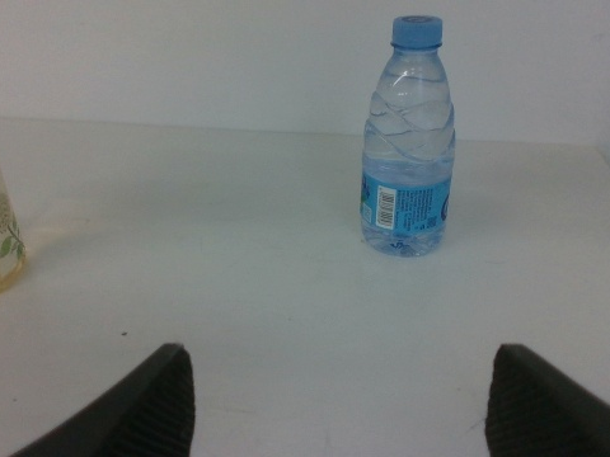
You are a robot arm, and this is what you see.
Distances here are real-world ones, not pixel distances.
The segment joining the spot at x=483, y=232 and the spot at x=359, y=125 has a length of 232mm.
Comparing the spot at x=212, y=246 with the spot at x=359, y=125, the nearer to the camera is the spot at x=212, y=246.
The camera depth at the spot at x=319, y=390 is 312mm.
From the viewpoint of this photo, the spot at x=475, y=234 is 454mm away.
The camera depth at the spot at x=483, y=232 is 456mm.
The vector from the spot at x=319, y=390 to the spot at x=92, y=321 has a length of 157mm.
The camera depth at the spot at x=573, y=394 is 92mm.
